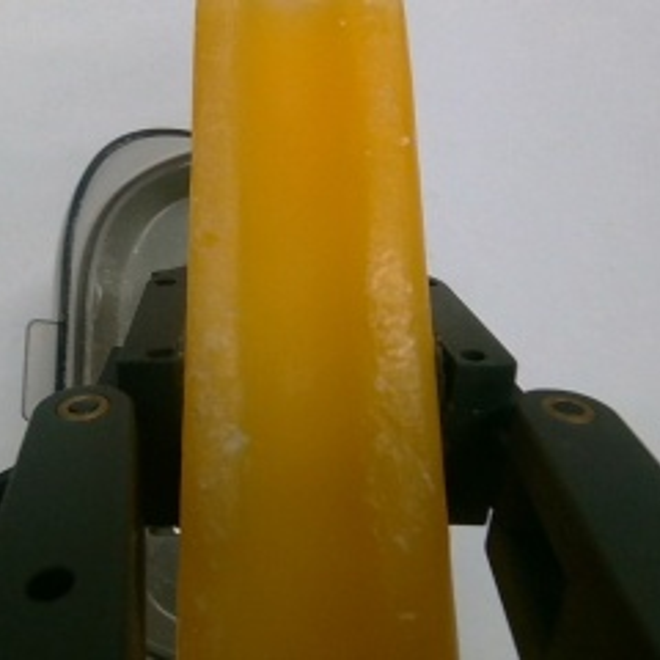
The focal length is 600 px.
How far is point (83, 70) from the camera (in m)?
0.20
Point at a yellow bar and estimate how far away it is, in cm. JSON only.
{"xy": [314, 562], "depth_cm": 6.9}
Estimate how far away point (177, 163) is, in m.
0.15
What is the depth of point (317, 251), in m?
0.08
